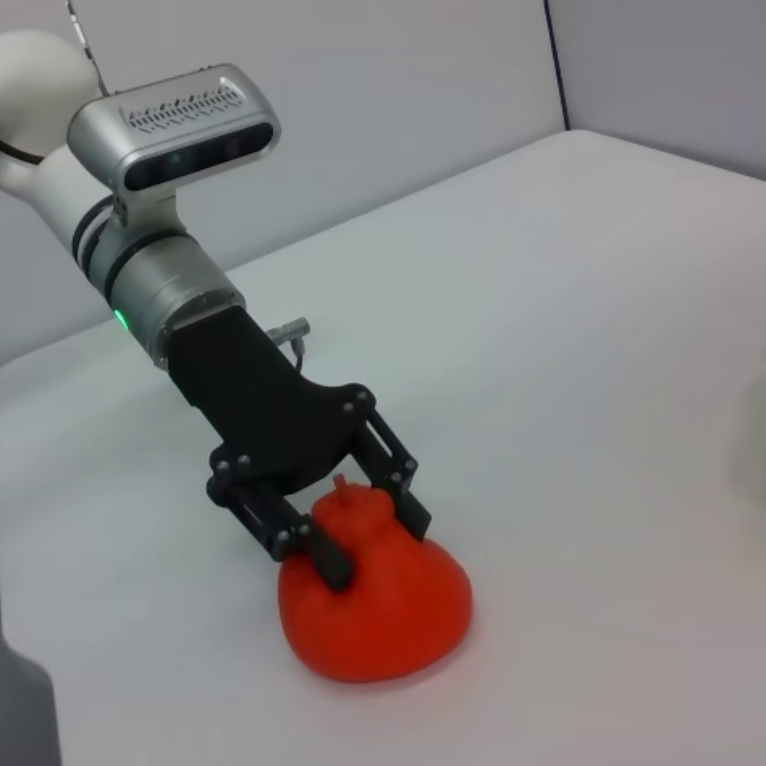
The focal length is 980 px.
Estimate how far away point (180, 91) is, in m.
0.459
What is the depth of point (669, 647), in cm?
39.8
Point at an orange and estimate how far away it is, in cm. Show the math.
Position in the image: (387, 605)
Endpoints: (302, 660), (418, 541)
Size in pixels = √((418 - 302)² + (660 - 541)²) = 166 px
Actual size ≈ 7.4 cm
Distance = focal length · actual size / size in pixels = 980 · 7.4 / 166 = 43.7 cm
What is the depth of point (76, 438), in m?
0.710
